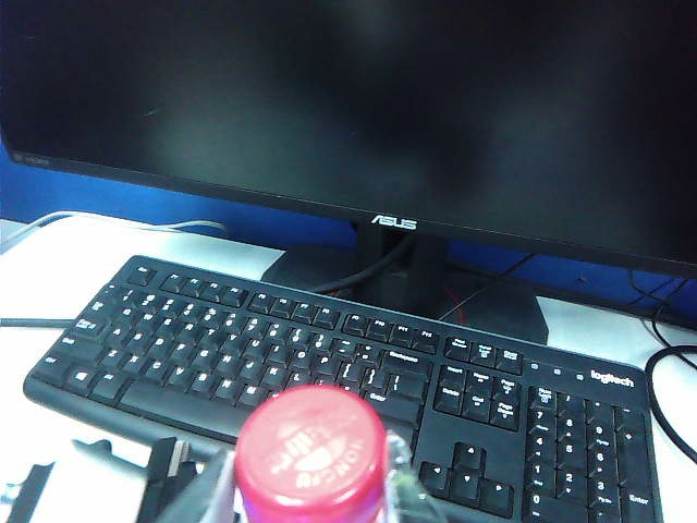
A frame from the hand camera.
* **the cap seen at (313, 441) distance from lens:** 10 cm.
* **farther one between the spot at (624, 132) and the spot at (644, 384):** The spot at (644, 384).
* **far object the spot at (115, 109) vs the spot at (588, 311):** The spot at (588, 311).
